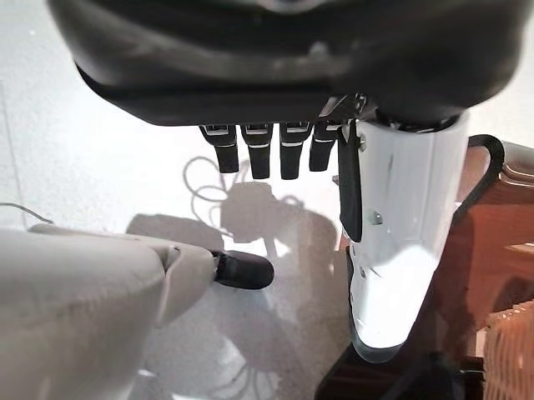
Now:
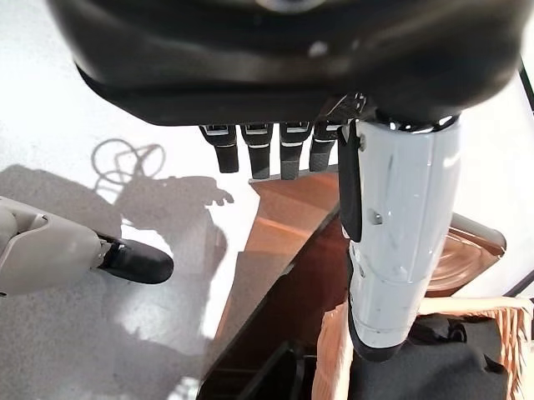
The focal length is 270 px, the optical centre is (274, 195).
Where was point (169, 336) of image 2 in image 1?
[279, 340]
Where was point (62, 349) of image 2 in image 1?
[187, 354]
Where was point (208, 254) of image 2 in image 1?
[302, 257]
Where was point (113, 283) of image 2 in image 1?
[222, 292]
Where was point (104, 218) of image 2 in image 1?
[206, 231]
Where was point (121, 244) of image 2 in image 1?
[225, 255]
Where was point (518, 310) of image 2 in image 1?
out of view
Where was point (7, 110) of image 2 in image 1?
[119, 147]
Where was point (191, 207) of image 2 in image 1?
[280, 212]
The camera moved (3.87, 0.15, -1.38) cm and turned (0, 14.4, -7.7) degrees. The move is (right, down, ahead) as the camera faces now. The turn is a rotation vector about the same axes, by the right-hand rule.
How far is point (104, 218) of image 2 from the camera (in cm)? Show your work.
Match in image 1: (206, 231)
Lens distortion: small
With the camera's turn undone = (206, 231) rotated by (0, -14.4, 7.7) degrees = (122, 219)
Disparity in x = 122 - 104 = 18 px
Pixels from centre = 122 - 274 = -152 px
Depth = (focal length * move right - pixels from centre * move ahead) / disparity = (270 * 3.87 - (-152) * (-1.38)) / 18 = (1044.9 - 209.76) / 18 = 835.14 / 18 = 46.4 cm
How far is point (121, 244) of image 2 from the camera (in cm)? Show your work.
Match in image 1: (225, 255)
Lens distortion: small
With the camera's turn undone = (225, 255) rotated by (0, -14.4, 7.7) degrees = (141, 248)
Disparity in x = 141 - 121 = 20 px
Pixels from centre = 141 - 274 = -133 px
Depth = (focal length * move right - pixels from centre * move ahead) / disparity = (270 * 3.87 - (-133) * (-1.38)) / 20 = (1044.9 - 183.54) / 20 = 861.36 / 20 = 43.1 cm
